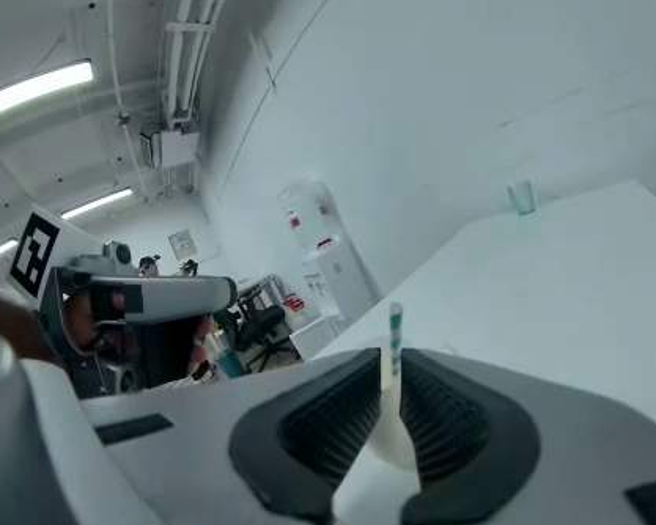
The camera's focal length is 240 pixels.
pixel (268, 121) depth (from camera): 160.3 centimetres
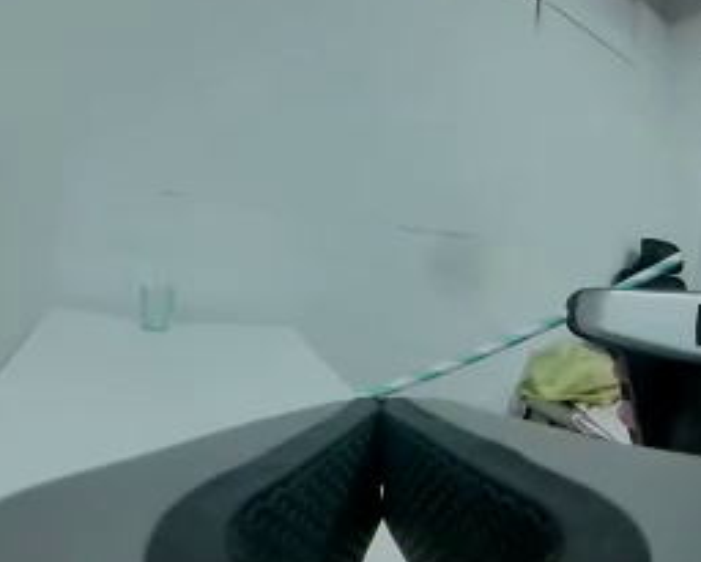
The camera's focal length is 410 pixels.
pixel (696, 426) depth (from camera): 18.4 centimetres
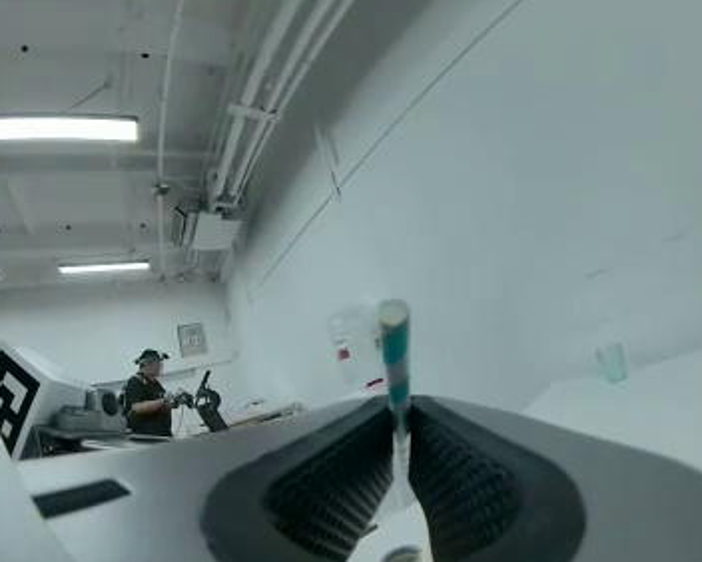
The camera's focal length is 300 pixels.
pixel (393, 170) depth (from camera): 142.1 centimetres
